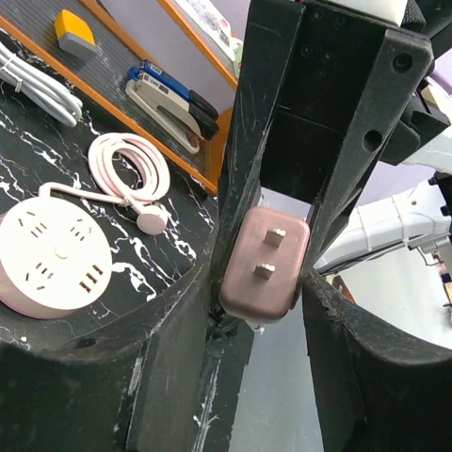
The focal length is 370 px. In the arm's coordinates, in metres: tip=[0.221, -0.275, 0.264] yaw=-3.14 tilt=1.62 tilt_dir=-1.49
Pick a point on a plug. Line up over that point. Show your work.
Plug: pixel (261, 264)
Where the gripper would land: (254, 275)
Error right in the image ≈ -0.008 m
Error up in the image ≈ -0.003 m
Image right, in the arm's axes = (cos(yaw), sin(yaw)) = (cos(-3.14), sin(-3.14)) = (-1.000, -0.002)
Image up, in the arm's axes = (-sin(yaw), cos(yaw)) = (0.002, -1.000)
Move = error right * image right + error up * image up = -0.008 * (-1.000, -0.002) + (-0.003) * (0.002, -1.000) = (0.008, 0.003) m
Target = tip + move = (0.221, -0.275) + (0.008, 0.003) = (0.229, -0.272) m
Distance to move = sqrt(0.008^2 + 0.003^2) = 0.009 m
Already lined up (within 0.02 m)? 0.009 < 0.02, so yes
